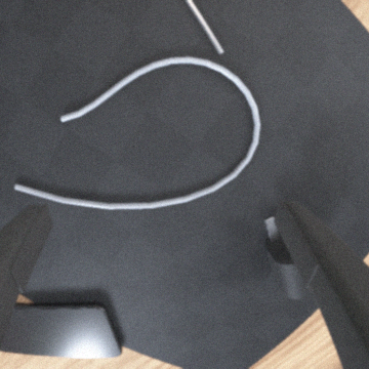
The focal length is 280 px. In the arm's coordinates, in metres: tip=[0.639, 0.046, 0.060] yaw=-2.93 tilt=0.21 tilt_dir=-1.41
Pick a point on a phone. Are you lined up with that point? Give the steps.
Phone: pixel (61, 330)
Spot straight below the gripper: (161, 165)
Error right in the image ≈ -0.094 m
Error up in the image ≈ -0.149 m
Image right, in the arm's axes = (cos(yaw), sin(yaw)) = (cos(-2.93), sin(-2.93)) = (-0.978, -0.210)
Image up, in the arm's axes = (-sin(yaw), cos(yaw)) = (0.210, -0.978)
Move = error right · image right + error up · image up = -0.094 · (-0.978, -0.210) + (-0.149) · (0.210, -0.978) = (0.061, 0.165) m
Target = tip + move = (0.639, 0.046) + (0.061, 0.165) = (0.700, 0.211) m
Length of the move = √(0.061² + 0.165²) = 0.176 m
Lined up (within 0.02 m)? 0.176 ≥ 0.02, so no
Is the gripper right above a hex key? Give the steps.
Hex key: pixel (205, 25)
Spot straight below the gripper: (161, 165)
Error right in the image ≈ 0.027 m
Error up in the image ≈ 0.089 m
Image right, in the arm's axes = (cos(yaw), sin(yaw)) = (cos(-2.93), sin(-2.93)) = (-0.978, -0.210)
Image up, in the arm's axes = (-sin(yaw), cos(yaw)) = (0.210, -0.978)
Move = error right · image right + error up · image up = 0.027 · (-0.978, -0.210) + 0.089 · (0.210, -0.978) = (-0.008, -0.093) m
Target = tip + move = (0.639, 0.046) + (-0.008, -0.093) = (0.631, -0.047) m
Length of the move = √((-0.008)² + (-0.093)²) = 0.093 m
Lined up (within 0.02 m)? 0.093 ≥ 0.02, so no
